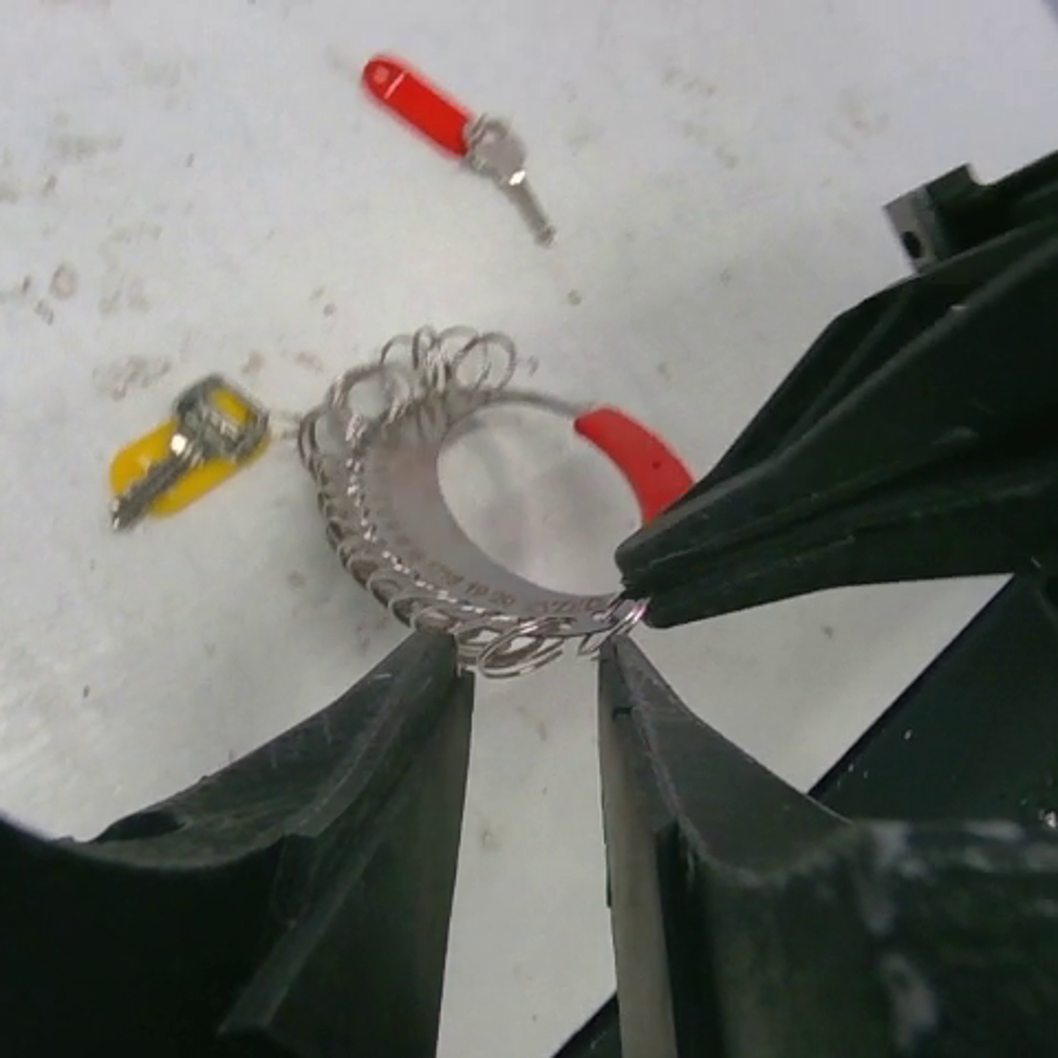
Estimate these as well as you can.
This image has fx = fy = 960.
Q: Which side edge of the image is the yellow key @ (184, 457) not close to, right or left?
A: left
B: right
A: B: right
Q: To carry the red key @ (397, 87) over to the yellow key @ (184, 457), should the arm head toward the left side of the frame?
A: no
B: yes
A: B: yes
